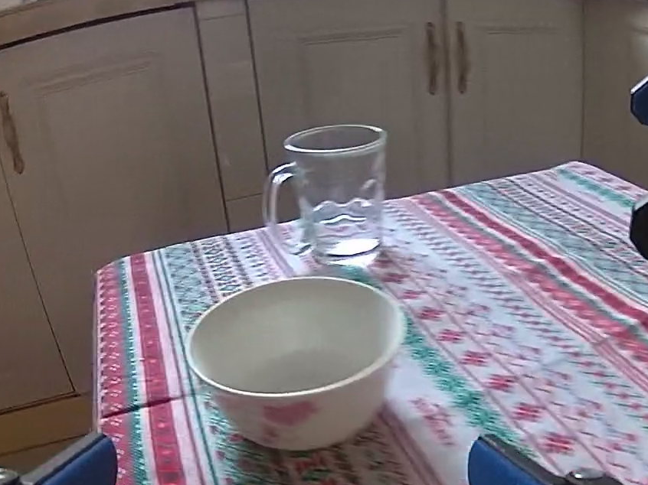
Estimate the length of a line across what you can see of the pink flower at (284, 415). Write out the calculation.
Real span ≈ 2.3 cm
Endpoints: (266, 418), (317, 410)
Span in pixels = √((317 - 266)² + (418 - 410)²) = 52 px
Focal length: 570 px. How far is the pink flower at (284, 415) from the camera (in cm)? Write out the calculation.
Distance from the camera = focal length × real span / span in pixels = 570 × 2.3 / 52 = 25.2 cm
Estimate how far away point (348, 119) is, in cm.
101.5
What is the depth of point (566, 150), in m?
1.18
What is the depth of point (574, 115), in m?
1.14
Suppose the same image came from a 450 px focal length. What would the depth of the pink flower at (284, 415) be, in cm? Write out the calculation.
Distance from the camera = focal length × real span / span in pixels = 450 × 2.3 / 52 = 19.9 cm
